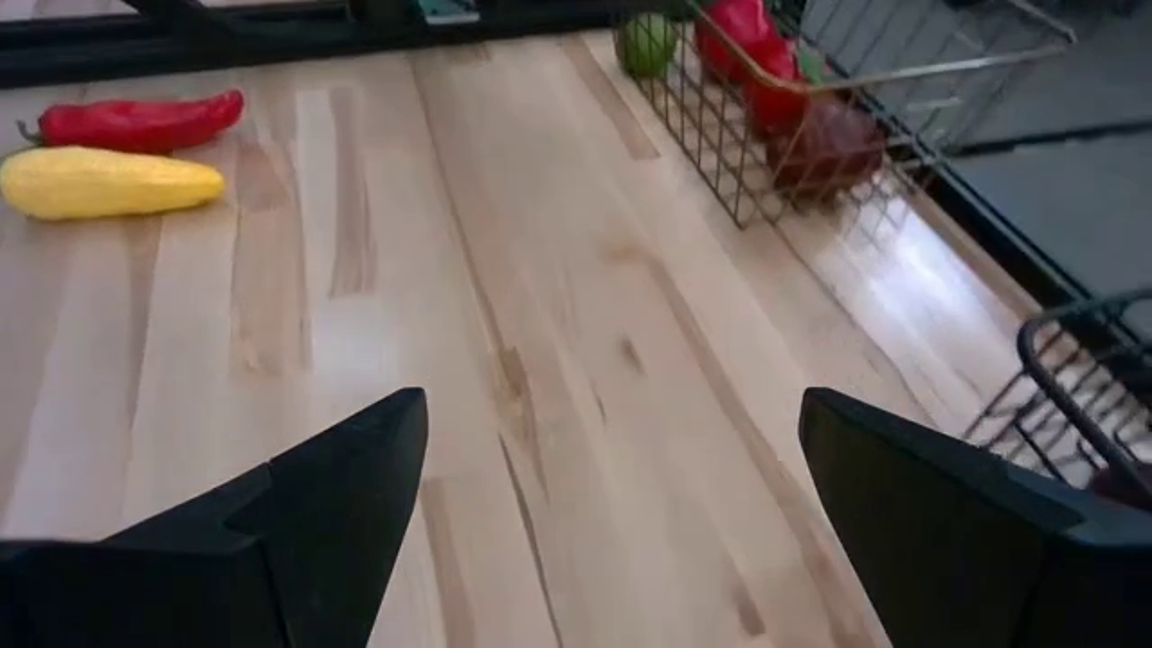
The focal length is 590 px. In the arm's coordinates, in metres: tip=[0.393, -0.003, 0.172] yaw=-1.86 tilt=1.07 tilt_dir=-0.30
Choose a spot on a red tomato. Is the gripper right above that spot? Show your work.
Red tomato: at (774, 105)
Where the gripper would land: (586, 642)
Gap right in the picture ≈ 0.140 m
Gap up in the picture ≈ 0.349 m
Picture right, in the arm's axes = (cos(yaw), sin(yaw)) = (cos(-1.86), sin(-1.86)) = (-0.285, -0.958)
Picture up, in the arm's axes = (-sin(yaw), cos(yaw)) = (0.958, -0.285)
Move = gap right × picture right + gap up × picture up = 0.140 × (-0.285, -0.958) + 0.349 × (0.958, -0.285) = (0.294, -0.234) m
Goal = tip + move = (0.393, -0.003) + (0.294, -0.234) = (0.687, -0.237) m
Distance to move = √(0.294² + (-0.234)²) = 0.376 m
Lined up (within 0.02 m)? 0.376 ≥ 0.02, so no
